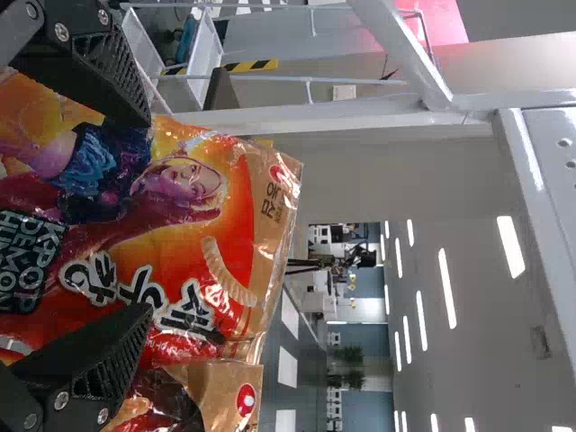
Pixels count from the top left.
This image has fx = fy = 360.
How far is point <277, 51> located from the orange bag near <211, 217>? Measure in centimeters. 215.3 centimeters
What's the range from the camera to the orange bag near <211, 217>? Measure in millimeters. 209 millimeters
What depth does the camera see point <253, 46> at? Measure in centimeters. 219.8 centimeters
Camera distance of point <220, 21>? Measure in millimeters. 2387 millimeters
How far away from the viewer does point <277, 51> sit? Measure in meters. 2.125 meters
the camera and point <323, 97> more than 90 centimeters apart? Yes
